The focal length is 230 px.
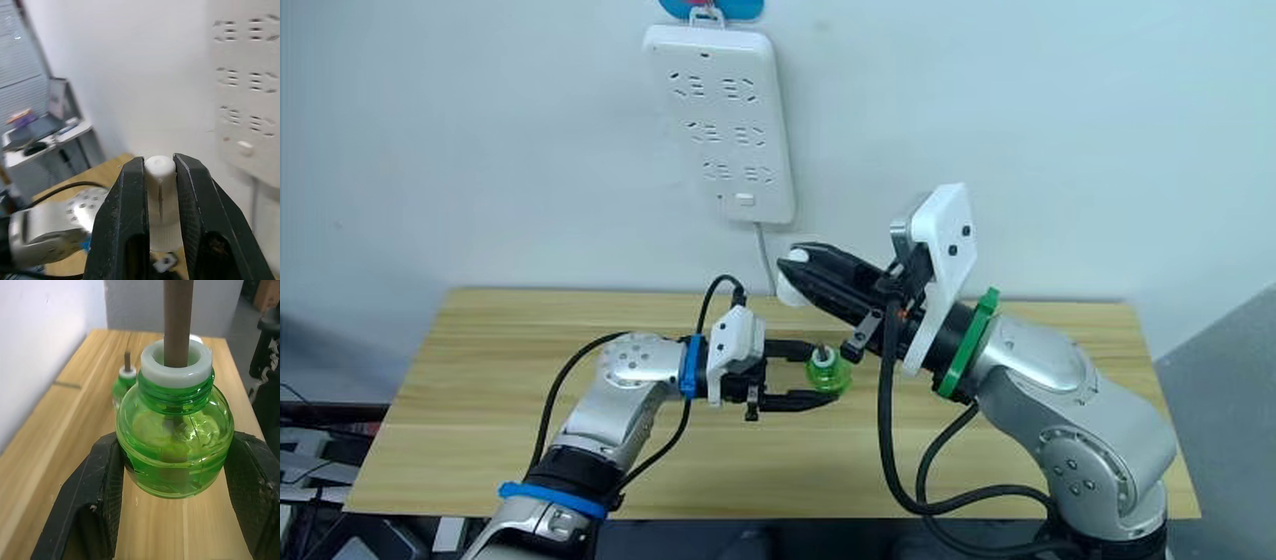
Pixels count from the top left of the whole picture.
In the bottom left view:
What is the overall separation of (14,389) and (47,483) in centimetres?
12.1

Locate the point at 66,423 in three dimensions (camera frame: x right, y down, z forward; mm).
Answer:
(-87, 4, 280)

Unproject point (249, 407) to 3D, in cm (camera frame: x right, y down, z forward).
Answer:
(14.7, -1.8, 30.2)

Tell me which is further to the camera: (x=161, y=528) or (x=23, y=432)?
(x=23, y=432)

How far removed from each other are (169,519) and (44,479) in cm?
12.0

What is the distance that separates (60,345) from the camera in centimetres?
37.9

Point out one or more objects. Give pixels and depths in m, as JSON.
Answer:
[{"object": "old capless bottle", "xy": [125, 380], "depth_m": 0.288}, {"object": "new green bottle", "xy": [172, 437], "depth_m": 0.072}]

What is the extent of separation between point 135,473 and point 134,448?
11 mm

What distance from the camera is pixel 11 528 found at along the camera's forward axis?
0.617 feet

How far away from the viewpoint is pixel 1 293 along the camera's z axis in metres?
0.241

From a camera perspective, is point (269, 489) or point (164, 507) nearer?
point (269, 489)

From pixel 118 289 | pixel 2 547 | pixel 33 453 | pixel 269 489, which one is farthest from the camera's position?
pixel 118 289

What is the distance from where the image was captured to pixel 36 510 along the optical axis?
0.652 feet

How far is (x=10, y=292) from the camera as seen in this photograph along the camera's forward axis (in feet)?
0.837

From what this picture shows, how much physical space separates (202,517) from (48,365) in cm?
28.9

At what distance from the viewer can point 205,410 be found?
74mm

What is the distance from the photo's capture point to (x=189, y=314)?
0.196 feet

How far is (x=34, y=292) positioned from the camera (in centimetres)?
29.9
